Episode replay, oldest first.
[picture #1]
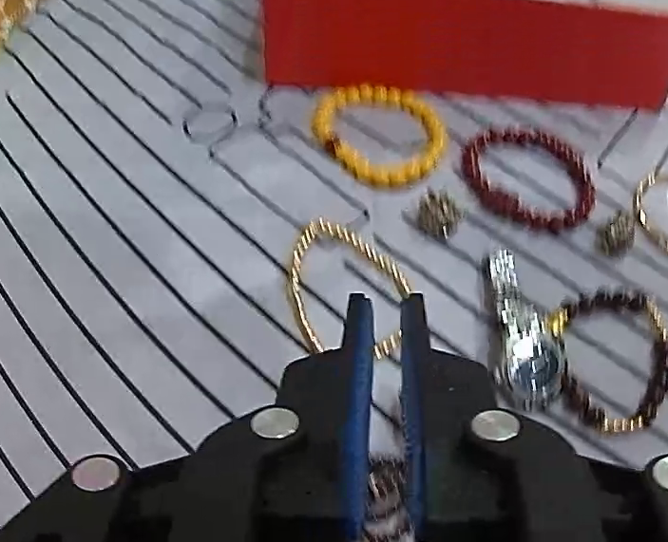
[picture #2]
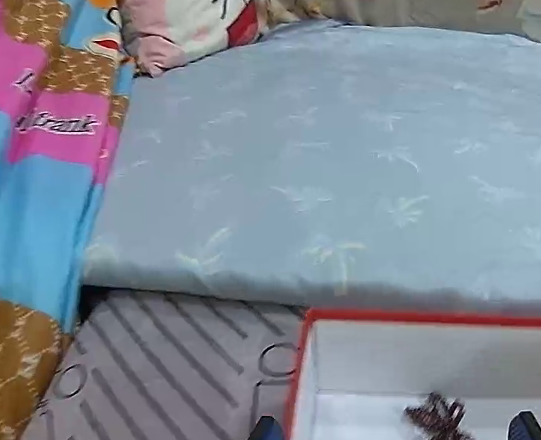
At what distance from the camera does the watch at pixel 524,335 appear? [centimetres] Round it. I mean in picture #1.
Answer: 20 centimeters
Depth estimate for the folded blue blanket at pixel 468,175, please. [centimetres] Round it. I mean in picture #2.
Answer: 39 centimeters
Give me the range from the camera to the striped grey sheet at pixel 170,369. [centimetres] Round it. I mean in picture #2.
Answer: 27 centimeters
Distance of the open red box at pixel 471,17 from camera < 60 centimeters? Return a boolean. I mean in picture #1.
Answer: true
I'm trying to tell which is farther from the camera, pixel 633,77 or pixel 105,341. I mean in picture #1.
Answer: pixel 633,77
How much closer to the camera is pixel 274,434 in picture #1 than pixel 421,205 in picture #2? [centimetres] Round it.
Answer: 26 centimeters
